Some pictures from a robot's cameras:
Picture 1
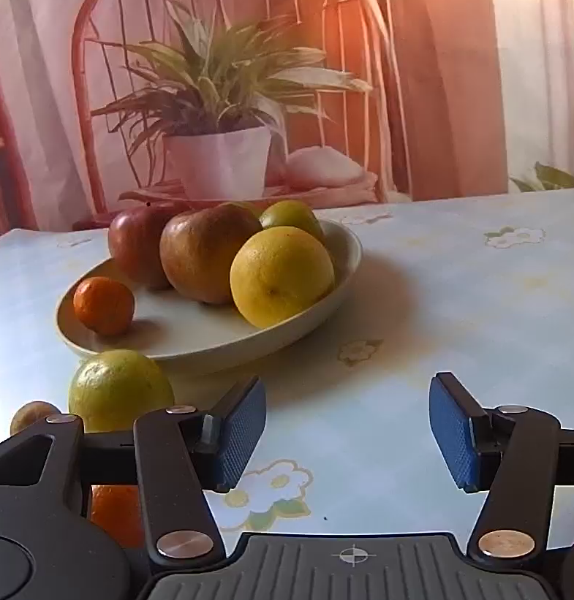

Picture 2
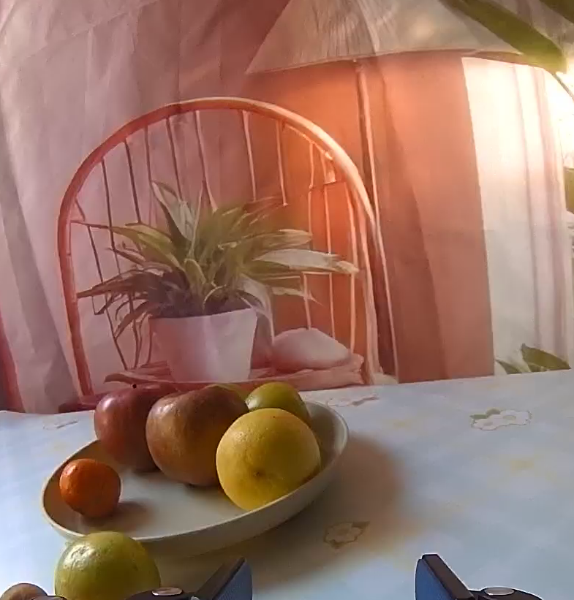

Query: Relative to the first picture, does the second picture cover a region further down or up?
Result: up
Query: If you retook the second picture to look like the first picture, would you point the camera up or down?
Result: down
